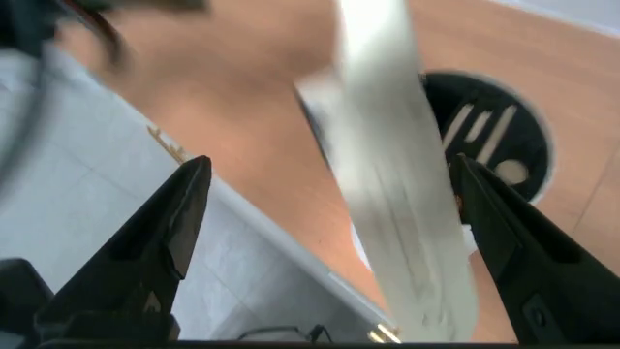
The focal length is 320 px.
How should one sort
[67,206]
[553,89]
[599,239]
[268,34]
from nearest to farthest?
1. [599,239]
2. [553,89]
3. [268,34]
4. [67,206]

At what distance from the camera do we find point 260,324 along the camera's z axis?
3.833 feet

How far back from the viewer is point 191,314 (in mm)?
1238

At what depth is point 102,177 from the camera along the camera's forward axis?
1.517m

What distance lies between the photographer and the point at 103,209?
1.440 m

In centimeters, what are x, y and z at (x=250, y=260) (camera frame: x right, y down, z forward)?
(-23.8, 35.3, 129.3)

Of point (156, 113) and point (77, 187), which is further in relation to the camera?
point (77, 187)

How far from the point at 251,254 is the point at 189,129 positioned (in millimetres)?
838

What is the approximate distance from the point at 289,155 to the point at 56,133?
175.8 centimetres

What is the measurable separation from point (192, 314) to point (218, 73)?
1.004 m

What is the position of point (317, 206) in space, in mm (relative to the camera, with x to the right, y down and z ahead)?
(13, 47, 461)

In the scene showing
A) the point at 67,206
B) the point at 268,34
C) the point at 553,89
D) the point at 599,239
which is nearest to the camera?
the point at 599,239

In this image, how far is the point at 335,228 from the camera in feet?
1.444

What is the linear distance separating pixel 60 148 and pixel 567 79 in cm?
206.9

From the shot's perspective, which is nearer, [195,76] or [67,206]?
[195,76]

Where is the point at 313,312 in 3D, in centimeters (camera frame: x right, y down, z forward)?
(1.7, 50.6, 114.9)

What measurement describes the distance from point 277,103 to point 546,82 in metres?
0.456

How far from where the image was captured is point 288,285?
1213 millimetres

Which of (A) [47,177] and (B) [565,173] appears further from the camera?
(A) [47,177]

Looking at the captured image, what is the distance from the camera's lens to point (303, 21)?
27.18 inches

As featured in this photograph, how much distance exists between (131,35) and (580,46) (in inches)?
37.22

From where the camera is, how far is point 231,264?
130.2cm

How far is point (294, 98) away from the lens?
1.881 feet
